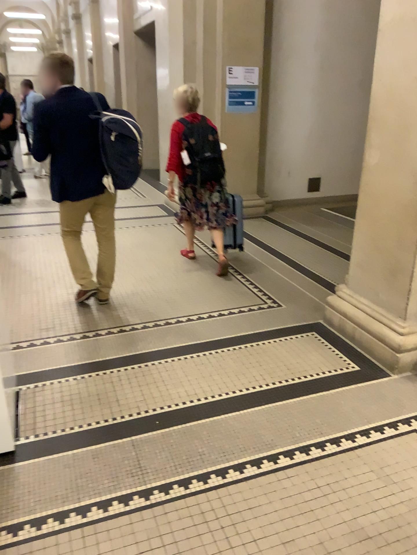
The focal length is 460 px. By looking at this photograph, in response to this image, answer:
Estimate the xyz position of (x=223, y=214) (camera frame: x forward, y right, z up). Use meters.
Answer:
(4.08, 0.13, 0.54)

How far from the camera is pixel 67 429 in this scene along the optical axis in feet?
7.17

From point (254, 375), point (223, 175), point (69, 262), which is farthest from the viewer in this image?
point (223, 175)

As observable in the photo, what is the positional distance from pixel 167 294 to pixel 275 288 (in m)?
0.90

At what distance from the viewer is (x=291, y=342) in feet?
9.82

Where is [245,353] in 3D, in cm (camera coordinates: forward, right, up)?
(287, 22, -48)

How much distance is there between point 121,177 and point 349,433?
2.08 meters

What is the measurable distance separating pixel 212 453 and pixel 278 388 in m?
0.61

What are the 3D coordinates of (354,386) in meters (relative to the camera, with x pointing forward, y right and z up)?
(2.54, 0.79, -0.60)

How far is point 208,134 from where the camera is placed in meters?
3.82

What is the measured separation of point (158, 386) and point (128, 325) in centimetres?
76

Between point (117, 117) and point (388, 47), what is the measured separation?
1.62m

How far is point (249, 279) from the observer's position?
400cm

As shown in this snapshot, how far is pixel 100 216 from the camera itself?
11.1 feet

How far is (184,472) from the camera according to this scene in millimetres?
1938

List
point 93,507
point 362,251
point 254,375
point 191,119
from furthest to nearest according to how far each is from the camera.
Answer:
point 191,119 > point 362,251 > point 254,375 > point 93,507

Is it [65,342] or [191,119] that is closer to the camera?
[65,342]

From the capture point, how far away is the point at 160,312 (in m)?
3.37

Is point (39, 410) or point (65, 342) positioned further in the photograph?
point (65, 342)

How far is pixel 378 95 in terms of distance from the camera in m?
2.60

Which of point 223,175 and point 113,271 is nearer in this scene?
point 113,271

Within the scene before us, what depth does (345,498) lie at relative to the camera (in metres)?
1.81

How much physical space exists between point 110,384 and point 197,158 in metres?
2.06
